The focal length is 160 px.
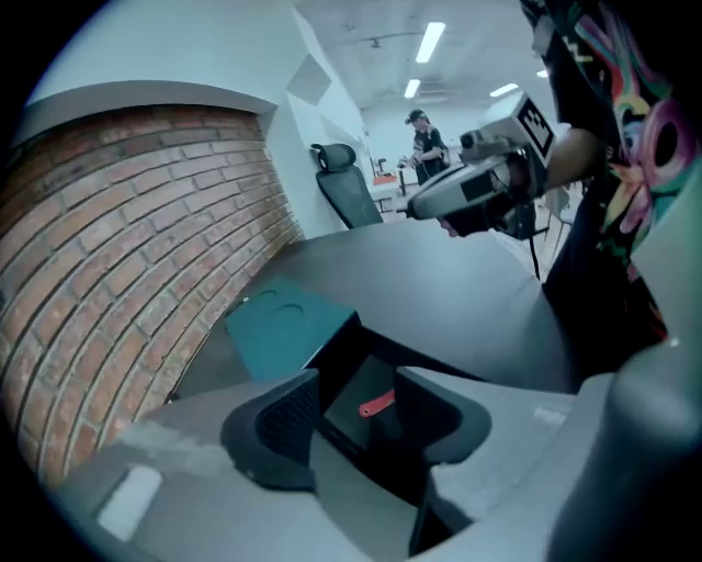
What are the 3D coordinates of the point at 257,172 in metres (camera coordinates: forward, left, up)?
(0.581, 0.428, 0.497)

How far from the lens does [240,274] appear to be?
1.668 ft

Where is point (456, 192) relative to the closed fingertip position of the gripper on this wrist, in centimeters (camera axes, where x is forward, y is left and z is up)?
(1.2, -8.3, 13.7)

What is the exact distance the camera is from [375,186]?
1631mm

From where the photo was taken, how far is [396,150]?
319.0 cm

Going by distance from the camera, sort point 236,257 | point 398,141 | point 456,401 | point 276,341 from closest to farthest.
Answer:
point 456,401 < point 276,341 < point 236,257 < point 398,141

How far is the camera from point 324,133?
80.8 cm

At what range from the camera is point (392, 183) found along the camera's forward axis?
1.531 meters

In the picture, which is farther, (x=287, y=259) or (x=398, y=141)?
(x=398, y=141)

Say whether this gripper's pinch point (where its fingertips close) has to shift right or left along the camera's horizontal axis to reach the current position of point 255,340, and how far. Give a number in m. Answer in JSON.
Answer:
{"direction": "left", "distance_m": 0.155}

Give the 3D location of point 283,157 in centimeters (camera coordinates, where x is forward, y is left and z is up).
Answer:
(66.0, 35.2, 63.6)

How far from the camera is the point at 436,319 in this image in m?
0.254

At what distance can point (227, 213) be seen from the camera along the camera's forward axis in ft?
1.511

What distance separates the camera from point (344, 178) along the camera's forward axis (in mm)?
800

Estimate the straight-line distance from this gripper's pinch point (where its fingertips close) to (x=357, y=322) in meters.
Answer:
0.111

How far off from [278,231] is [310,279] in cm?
43.2

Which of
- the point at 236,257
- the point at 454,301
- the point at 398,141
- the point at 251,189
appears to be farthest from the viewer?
the point at 398,141

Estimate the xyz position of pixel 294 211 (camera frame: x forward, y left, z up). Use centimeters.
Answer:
(84.3, 33.4, 41.5)

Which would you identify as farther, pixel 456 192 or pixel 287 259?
pixel 287 259

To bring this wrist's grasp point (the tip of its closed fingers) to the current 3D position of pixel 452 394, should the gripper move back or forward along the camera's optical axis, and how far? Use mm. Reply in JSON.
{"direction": "back", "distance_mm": 50}

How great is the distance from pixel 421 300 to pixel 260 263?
59.9cm

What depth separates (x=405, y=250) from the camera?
1.442 ft

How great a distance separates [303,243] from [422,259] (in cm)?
52.5

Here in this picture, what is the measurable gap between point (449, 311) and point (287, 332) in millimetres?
258

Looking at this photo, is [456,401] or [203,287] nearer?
[456,401]

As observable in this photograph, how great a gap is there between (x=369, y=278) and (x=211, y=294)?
45.8 cm
